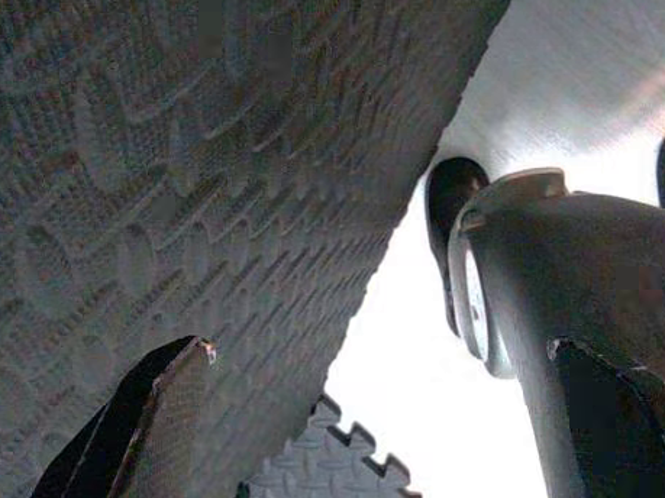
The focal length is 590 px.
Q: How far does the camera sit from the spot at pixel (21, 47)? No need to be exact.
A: 11cm.
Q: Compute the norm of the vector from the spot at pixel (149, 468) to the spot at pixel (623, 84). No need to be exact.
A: 64cm.
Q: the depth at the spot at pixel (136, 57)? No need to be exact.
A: 13cm.
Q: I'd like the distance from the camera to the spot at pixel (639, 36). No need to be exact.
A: 59cm.
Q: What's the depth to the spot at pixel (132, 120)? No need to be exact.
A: 13cm.
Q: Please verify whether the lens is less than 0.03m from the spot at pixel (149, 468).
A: No.
